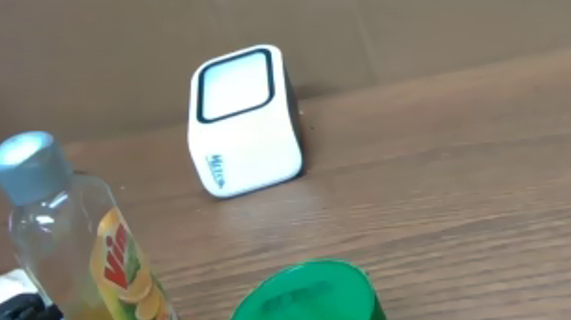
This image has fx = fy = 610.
Q: What distance is the bottle at pixel (98, 272) from the camera at, in cm? Reply in plain English.
A: The camera sees the bottle at pixel (98, 272) at a depth of 33.0cm.
Q: depth of the point at (395, 309)
(Unit: cm) Reply in plain English.
A: From the lens, the point at (395, 309) is about 35.7cm away.
Q: Does the point at (300, 212) sit beyond the 40cm mark from the camera? Answer yes or no.
A: yes
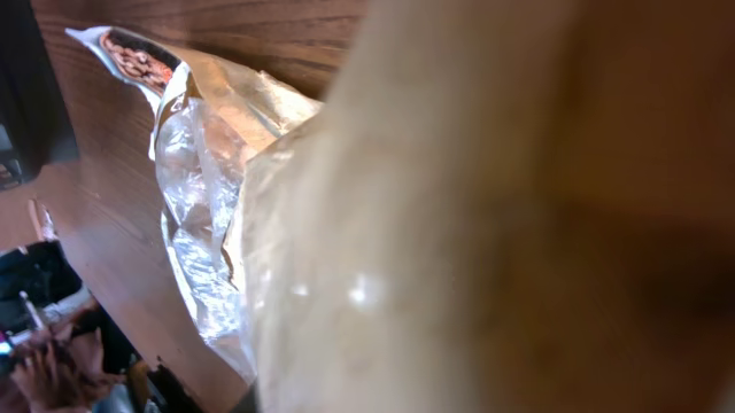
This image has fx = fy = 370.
Q: What distance is the point at (107, 335) from the camera at, in cm? Reply in plain English.
A: The camera sees the point at (107, 335) at a depth of 150.6cm.
Q: depth of the point at (663, 200)
(Unit: cm) Reply in plain English.
A: From the lens, the point at (663, 200) is about 7.8cm away.
Q: Does the point at (335, 115) sit beyond the 7cm mark from the camera? Answer yes or no.
A: yes
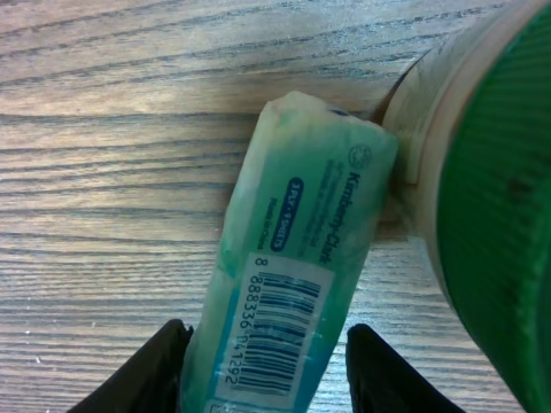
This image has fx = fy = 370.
Q: What distance is the brown wood-grain table at pixel (66, 137) from the camera at, in cm? Reply in plain English.
A: The camera sees the brown wood-grain table at pixel (66, 137) at a depth of 12.0cm.
Q: depth of the point at (189, 213)
(Unit: cm) Reply in plain English.
A: From the lens, the point at (189, 213) is about 12.3cm away.
Q: Does the point at (64, 259) sit beyond the 5cm mark from the camera? Answer yes or no.
A: yes
